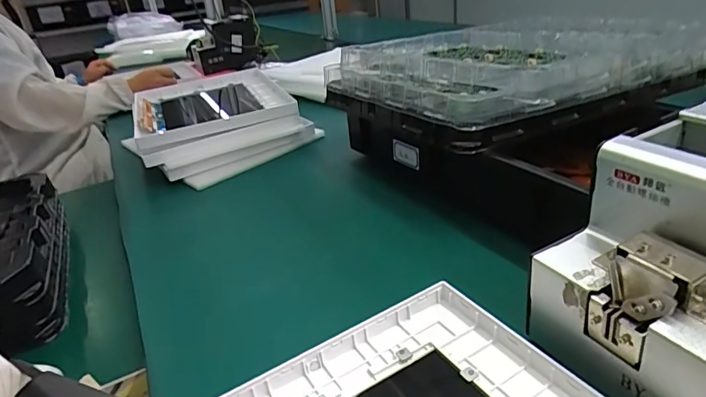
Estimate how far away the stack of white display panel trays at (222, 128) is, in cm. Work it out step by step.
Edges: (121, 145), (297, 100)
True size ≈ 34.2 cm
Size in the image = √((297 - 121)² + (145 - 100)²) = 182 px
Focal length ≈ 470 px
Distance from the camera = focal length · true size / size in the image = 470 · 34.2 / 182 = 88.3 cm
